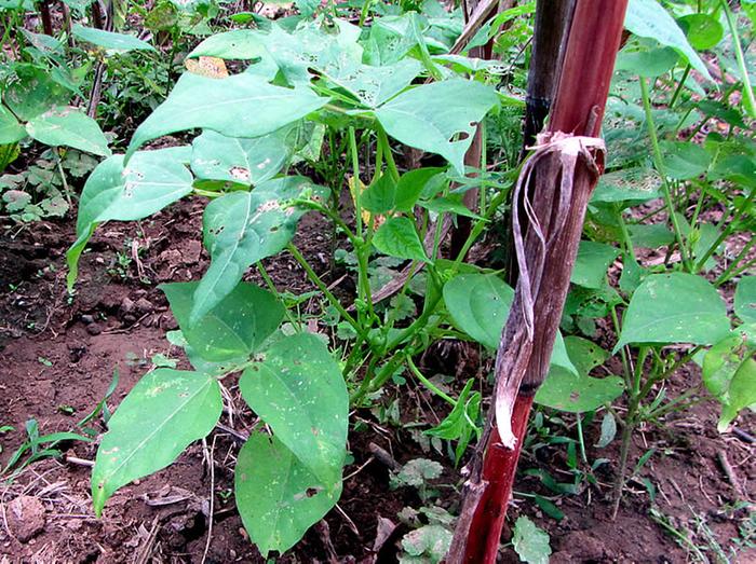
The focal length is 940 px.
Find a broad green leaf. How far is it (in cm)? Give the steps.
Location: (226, 107)
Opposite edges: (137, 128), (327, 98)
Size in pixels = √((327 - 137)² + (128 - 98)²) = 192 px
Actual size ≈ 11.4 cm
Distance from the camera = focal length × actual size / size in pixels = 940 × 11.4 / 192 = 55.8 cm
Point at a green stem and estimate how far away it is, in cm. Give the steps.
Location: (660, 169)
Opposite edges: (640, 77), (688, 269)
Size in pixels = √((688 - 640)² + (269 - 77)²) = 198 px
Actual size ≈ 15.5 cm
Distance from the camera = focal length × actual size / size in pixels = 940 × 15.5 / 198 = 73.6 cm
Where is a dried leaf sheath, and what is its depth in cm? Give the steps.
Location: (534, 255)
Opposite edges: (501, 442), (566, 134)
Size in pixels = √((566 - 501)² + (442 - 134)²) = 315 px
Actual size ≈ 17.7 cm
Distance from the camera = focal length × actual size / size in pixels = 940 × 17.7 / 315 = 52.8 cm
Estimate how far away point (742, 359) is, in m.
0.648
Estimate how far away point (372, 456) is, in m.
0.874
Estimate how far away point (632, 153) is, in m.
0.765
